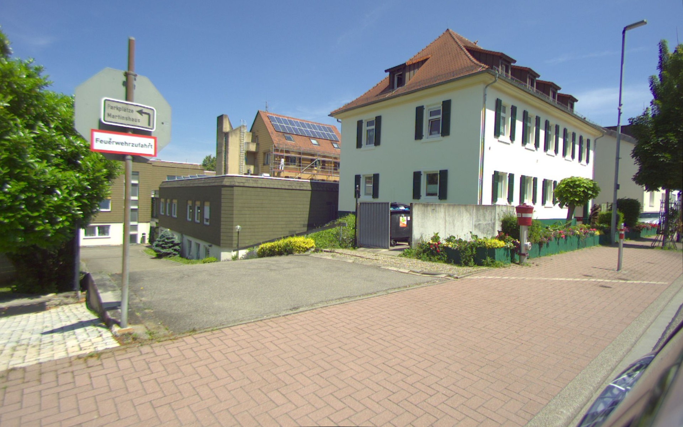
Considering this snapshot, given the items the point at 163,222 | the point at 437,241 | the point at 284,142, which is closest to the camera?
the point at 437,241

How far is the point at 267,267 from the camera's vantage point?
26.5 ft

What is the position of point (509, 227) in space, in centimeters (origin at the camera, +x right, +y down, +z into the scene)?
(463, 47, 948)

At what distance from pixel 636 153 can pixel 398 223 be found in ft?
31.5

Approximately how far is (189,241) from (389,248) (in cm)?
2278

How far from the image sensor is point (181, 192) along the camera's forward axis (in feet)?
98.1

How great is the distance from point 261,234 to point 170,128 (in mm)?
20327

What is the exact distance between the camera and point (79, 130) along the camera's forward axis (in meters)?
3.46

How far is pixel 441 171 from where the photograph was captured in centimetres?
1898

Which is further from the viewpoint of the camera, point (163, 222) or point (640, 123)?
point (163, 222)

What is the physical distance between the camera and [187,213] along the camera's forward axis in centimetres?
2901

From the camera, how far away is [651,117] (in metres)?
12.7

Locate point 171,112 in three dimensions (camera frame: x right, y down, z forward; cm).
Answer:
(-190, -106, 404)

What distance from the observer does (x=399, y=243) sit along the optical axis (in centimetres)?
1226

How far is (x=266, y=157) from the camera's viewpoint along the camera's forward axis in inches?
1853

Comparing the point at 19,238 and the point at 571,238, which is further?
the point at 571,238

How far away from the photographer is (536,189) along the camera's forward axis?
70.5 feet

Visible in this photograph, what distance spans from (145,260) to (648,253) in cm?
2934

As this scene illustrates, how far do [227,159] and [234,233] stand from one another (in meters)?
25.5

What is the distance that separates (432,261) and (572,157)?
22.3 metres

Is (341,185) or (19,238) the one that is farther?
(341,185)

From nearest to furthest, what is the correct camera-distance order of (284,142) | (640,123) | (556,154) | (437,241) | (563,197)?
(437,241), (640,123), (563,197), (556,154), (284,142)

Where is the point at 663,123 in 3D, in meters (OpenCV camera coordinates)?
(11.94, -3.03, 12.90)
